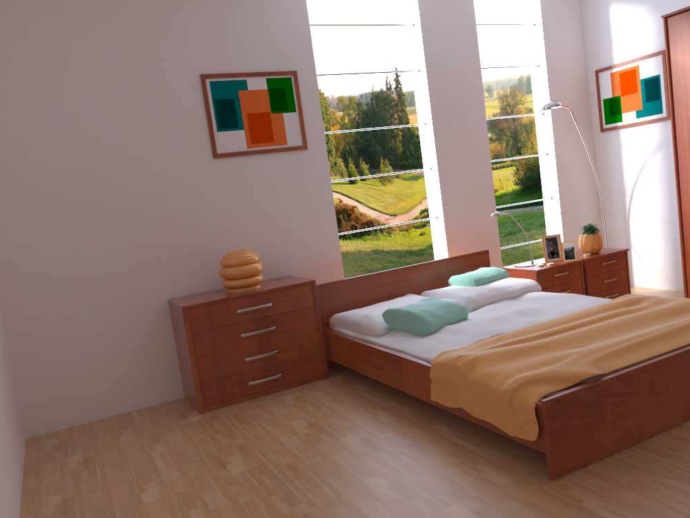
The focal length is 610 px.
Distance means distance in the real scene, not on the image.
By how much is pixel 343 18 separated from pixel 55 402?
476 cm

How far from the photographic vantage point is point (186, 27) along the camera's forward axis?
12.2 feet

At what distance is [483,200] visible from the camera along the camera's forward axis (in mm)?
4768

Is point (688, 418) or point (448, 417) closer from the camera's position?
point (688, 418)

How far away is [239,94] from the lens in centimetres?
388

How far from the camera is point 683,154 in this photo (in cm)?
409

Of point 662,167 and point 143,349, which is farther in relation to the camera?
point 662,167

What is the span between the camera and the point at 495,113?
6.88 metres

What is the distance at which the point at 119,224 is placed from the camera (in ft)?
11.8

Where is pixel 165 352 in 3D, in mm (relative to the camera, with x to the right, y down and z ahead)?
(-1101, 570, 3731)

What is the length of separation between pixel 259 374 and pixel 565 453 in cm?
190

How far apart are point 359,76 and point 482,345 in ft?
14.5

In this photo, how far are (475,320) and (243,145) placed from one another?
182 cm

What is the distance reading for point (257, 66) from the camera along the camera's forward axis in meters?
3.92

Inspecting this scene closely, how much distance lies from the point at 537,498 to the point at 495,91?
559cm

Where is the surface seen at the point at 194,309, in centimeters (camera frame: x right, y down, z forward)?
(-84, 28, 340)

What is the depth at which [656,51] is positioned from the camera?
4629 millimetres

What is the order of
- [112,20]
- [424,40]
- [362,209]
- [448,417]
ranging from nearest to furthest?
[448,417], [112,20], [424,40], [362,209]

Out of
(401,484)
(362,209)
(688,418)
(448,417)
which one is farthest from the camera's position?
(362,209)

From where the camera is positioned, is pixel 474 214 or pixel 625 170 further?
pixel 625 170

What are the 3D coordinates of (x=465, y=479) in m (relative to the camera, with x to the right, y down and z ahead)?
(0.45, 0.82, 2.27)

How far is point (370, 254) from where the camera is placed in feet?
21.9

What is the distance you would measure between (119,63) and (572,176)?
144 inches
